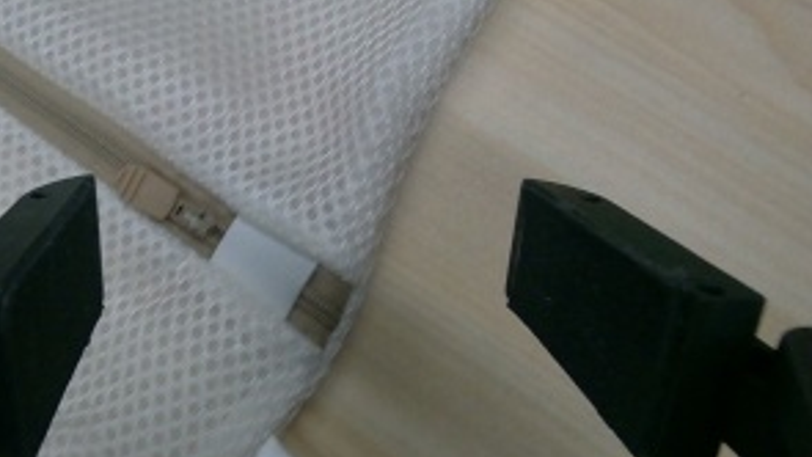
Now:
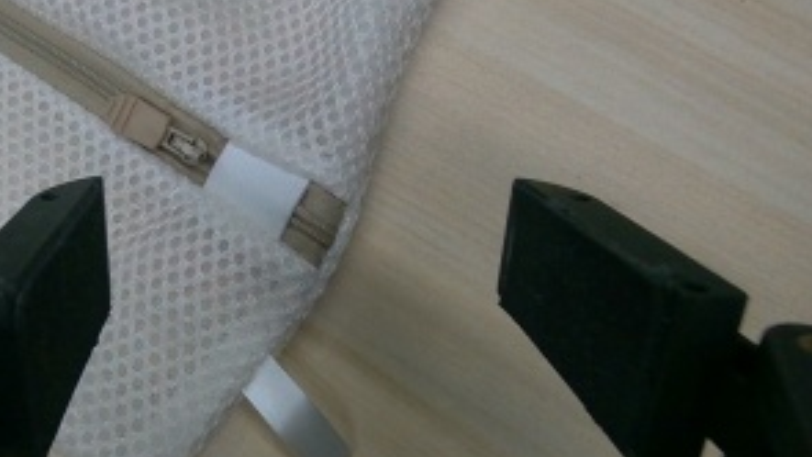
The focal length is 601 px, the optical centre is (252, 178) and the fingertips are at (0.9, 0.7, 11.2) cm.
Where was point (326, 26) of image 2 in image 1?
[337, 105]
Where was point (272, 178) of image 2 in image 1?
[280, 258]
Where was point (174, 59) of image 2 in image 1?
[186, 131]
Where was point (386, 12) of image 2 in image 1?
[399, 97]
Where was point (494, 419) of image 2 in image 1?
out of view
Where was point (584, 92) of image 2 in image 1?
[588, 179]
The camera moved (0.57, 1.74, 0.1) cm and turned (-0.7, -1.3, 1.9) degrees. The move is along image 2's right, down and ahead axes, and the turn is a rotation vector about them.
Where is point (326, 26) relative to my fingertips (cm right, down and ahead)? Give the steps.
Match in image 1: (337, 105)
Lens distortion: small
Corrected for the turn = (337, 105) rotated by (0.7, 1.3, -1.9) degrees = (348, 94)
Disparity in y = 94 - 26 = 68 px
Pixels from centre = 94 - 178 = -84 px
Depth = (focal length * move down - pixels from centre * move ahead) / disparity = (601 * 1.74 - (-84) * 0.1) / 68 = (1045.74 - (-8.4)) / 68 = 1054.14 / 68 = 15.5 cm
Right of the camera = (x - centre x) * depth / focal length = (326 - 252) * 15.5 / 601 = 1.9 cm
Down from the camera = (y - centre y) * depth / focal length = (26 - 178) * 15.5 / 601 = -3.9 cm
Offset = (right, down, depth) - fingertips = (1.9, -3.9, 15.5) - (0.9, 0.7, 11.2) = (1.0, -4.6, 4.3) cm
Between the fingers? no
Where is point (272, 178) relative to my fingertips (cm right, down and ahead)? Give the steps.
Match in image 1: (280, 258)
Lens distortion: small
Corrected for the turn = (280, 258) rotated by (0.7, 1.3, -1.9) degrees = (296, 249)
Disparity in y = 249 - 178 = 71 px
Pixels from centre = 249 - 178 = 71 px
Depth = (focal length * move down - pixels from centre * move ahead) / disparity = (601 * 1.74 - 71 * 0.1) / 71 = (1045.74 - 7.1) / 71 = 1038.64 / 71 = 14.6 cm
Right of the camera = (x - centre x) * depth / focal length = (272 - 252) * 14.6 / 601 = 0.5 cm
Down from the camera = (y - centre y) * depth / focal length = (178 - 178) * 14.6 / 601 = 0.0 cm
Offset = (right, down, depth) - fingertips = (0.5, 0.0, 14.6) - (0.9, 0.7, 11.2) = (-0.4, -0.7, 3.4) cm
Between the fingers? no
